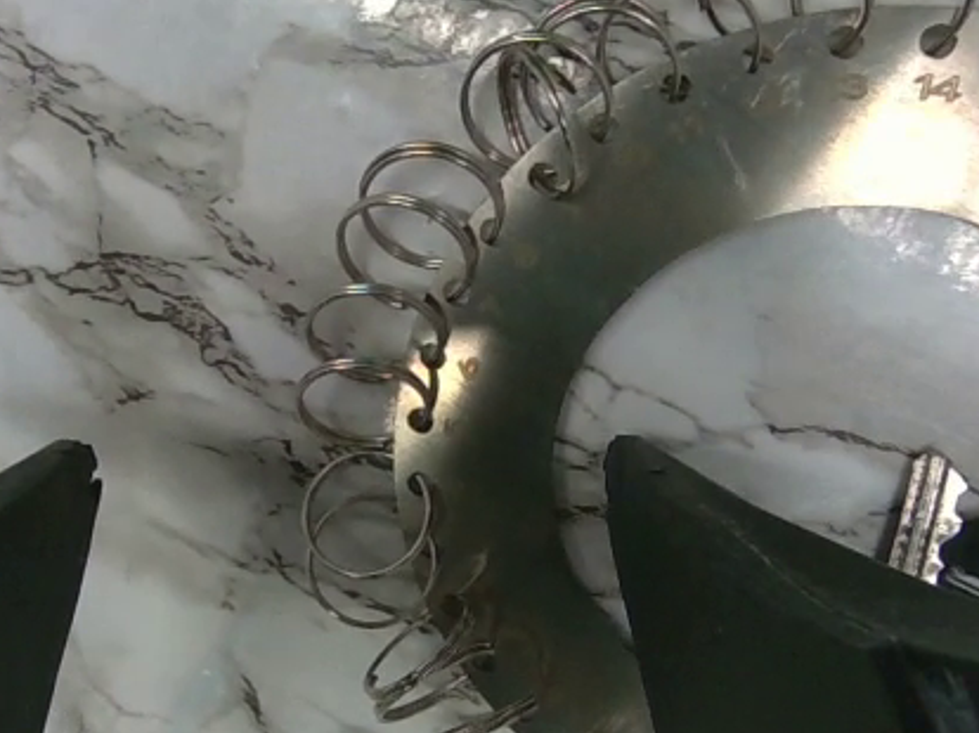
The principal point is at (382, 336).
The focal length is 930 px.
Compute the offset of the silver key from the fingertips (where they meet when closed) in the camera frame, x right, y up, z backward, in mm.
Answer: (90, -3, 9)
